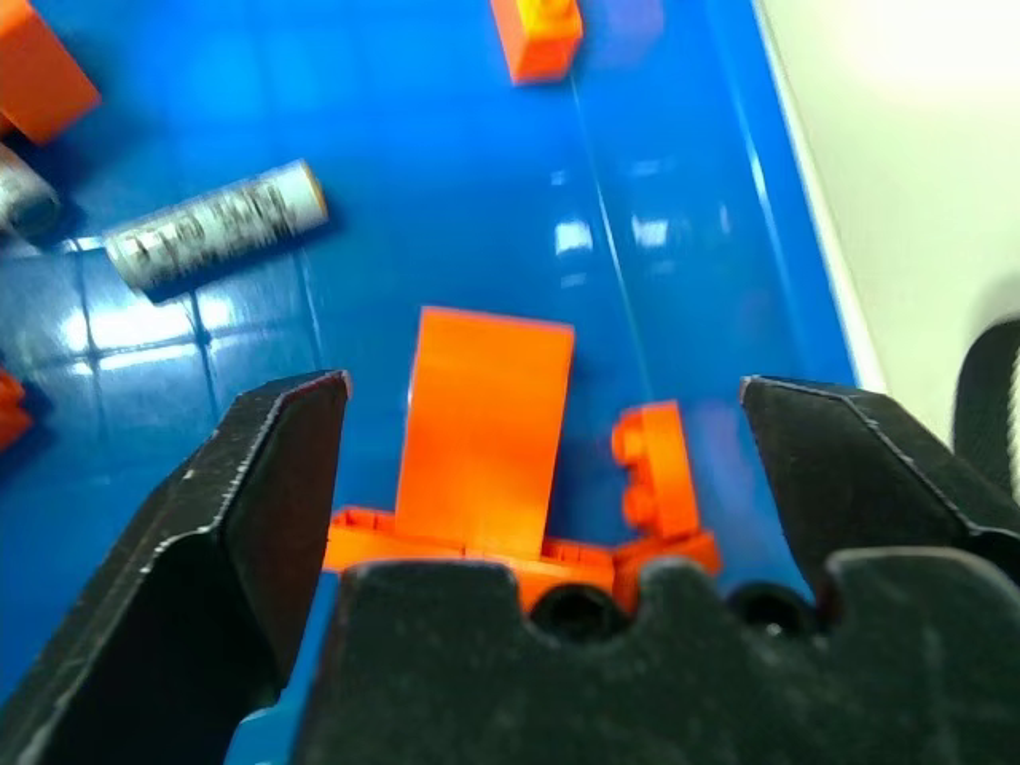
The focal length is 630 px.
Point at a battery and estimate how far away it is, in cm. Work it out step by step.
Location: (182, 239)
Edges: (113, 265), (321, 190)
Apparent size = √((321 - 113)² + (265 - 190)²) = 221 px
Physical size ≈ 4.8 cm
Depth = focal length · physical size / apparent size = 630 · 4.8 / 221 = 13.7 cm
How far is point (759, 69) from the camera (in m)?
0.181
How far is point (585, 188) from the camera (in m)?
0.168
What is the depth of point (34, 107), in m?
0.138
